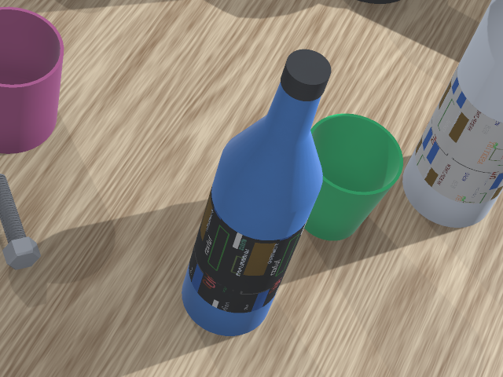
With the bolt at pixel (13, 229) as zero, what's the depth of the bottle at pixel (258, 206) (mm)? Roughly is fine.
Approximately -147 millimetres.
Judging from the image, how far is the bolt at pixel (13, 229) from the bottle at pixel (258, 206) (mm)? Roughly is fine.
Approximately 250 millimetres.
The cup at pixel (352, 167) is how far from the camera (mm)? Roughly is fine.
Approximately 1075 millimetres.
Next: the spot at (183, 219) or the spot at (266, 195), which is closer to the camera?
The spot at (266, 195).
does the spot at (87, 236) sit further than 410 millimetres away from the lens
Yes.
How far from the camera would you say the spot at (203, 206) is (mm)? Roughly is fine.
Approximately 1063 millimetres.
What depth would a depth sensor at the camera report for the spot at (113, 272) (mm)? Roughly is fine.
Approximately 1007 millimetres.
